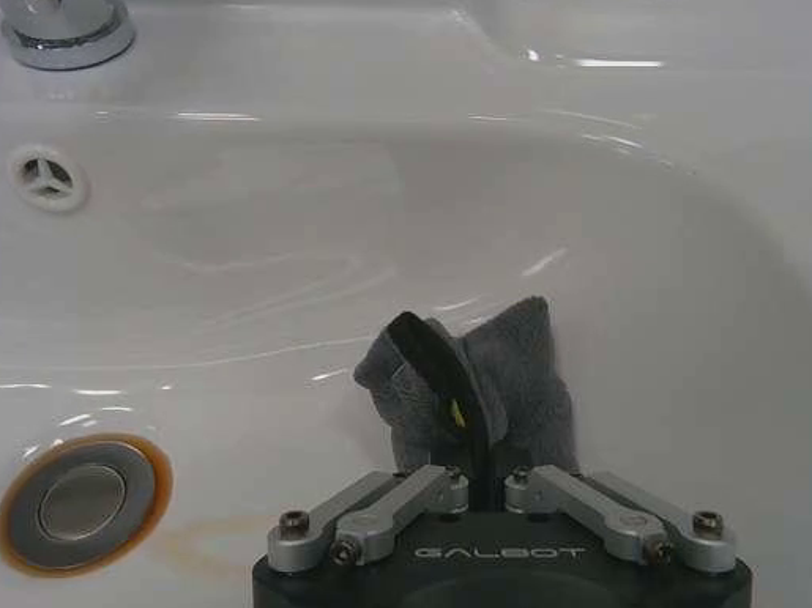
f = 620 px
I'd like to know the width of the drain @ (48,180). A rough figure will do.
Measured across, the drain @ (48,180) comes to 3 centimeters.
I'd like the distance from the camera to the tap. A rough figure will do.
The distance between the camera and the tap comes out to 25 centimeters.
Please report the distance between the lens and the drain @ (48,180). A rough figure will do.
Relative to the camera, the drain @ (48,180) sits at a depth of 25 centimeters.
